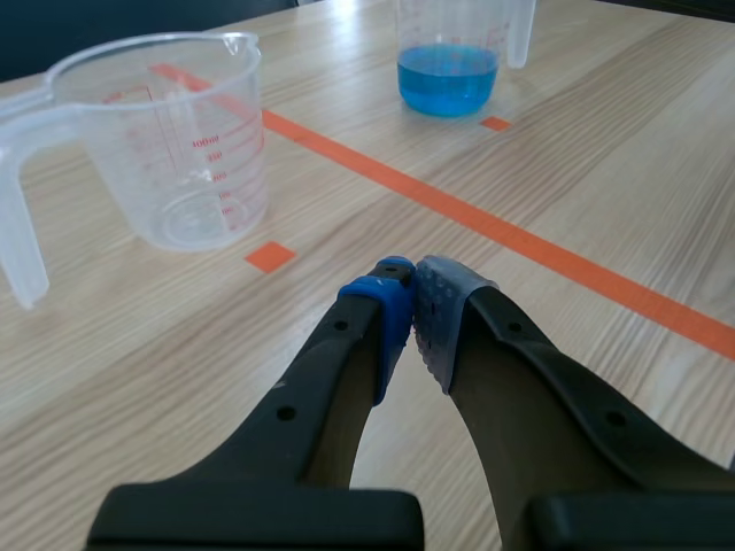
Prompt: What's the length of the vector from point [260, 180] to the blue solution at [449, 78]? In m, please.
Response: 0.176

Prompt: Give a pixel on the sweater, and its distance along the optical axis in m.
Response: Can't see any sweater.

Prompt: More than 0.4 meters between the camera and point [28, 304]?
Response: No.

